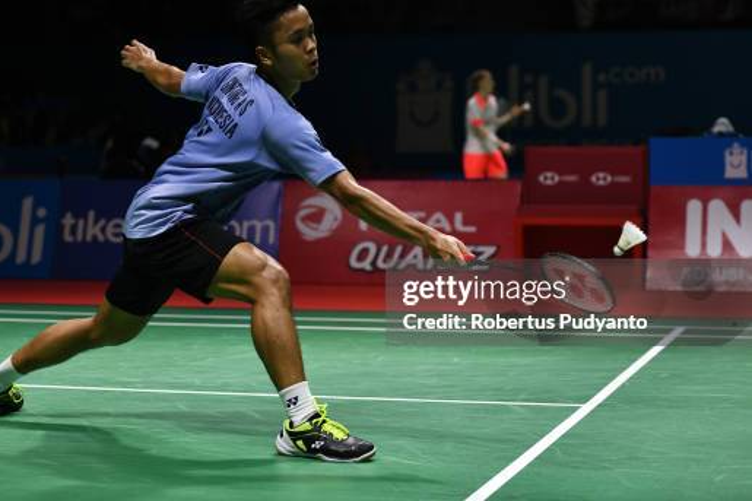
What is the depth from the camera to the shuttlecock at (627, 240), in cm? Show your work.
Edges: (613, 253), (645, 233)
Physical span across the line of sight ≈ 16.5 cm
Span in pixels = sqrt((645 - 613)^2 + (253 - 233)^2) = 38 px
Focal length ≈ 1450 px
Distance from the camera = focal length * physical span / span in pixels = 1450 * 16.5 / 38 = 629.6 cm
